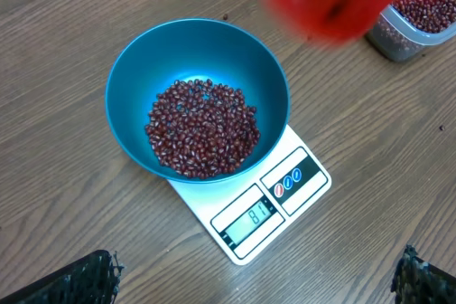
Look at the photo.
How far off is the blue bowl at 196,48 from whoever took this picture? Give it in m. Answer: Maybe 0.314m.
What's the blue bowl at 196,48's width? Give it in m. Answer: I'd put it at 0.166m.
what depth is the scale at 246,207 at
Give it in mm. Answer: 328mm or so.
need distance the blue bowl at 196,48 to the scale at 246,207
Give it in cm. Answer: They're about 18.1cm apart.
